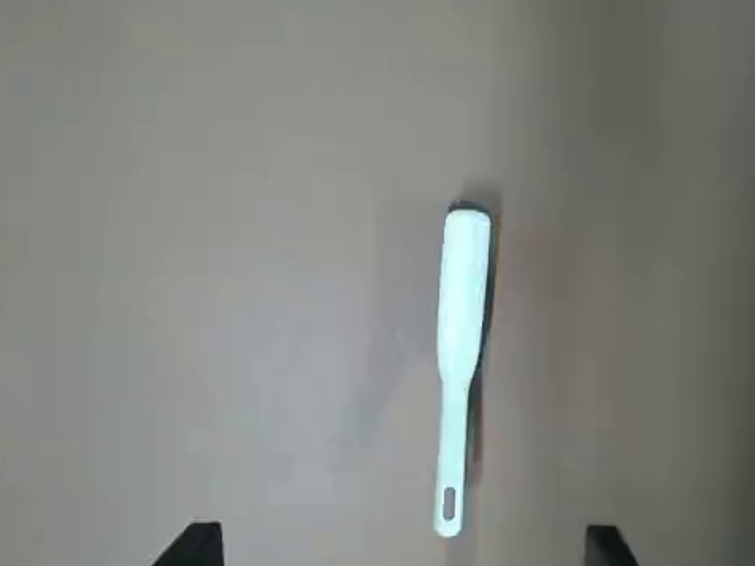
how much left or right till im lined up with the brush handle @ (449, 489)
In m, please.
Answer:
right: 0.01 m
